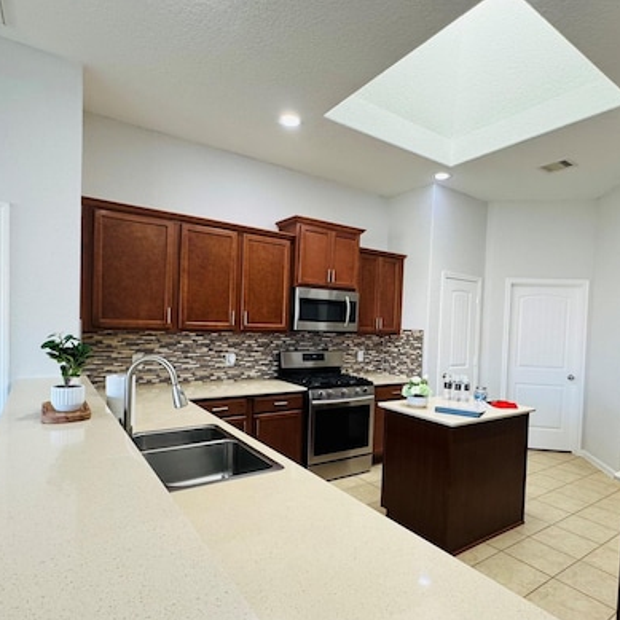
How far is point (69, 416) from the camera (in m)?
1.61
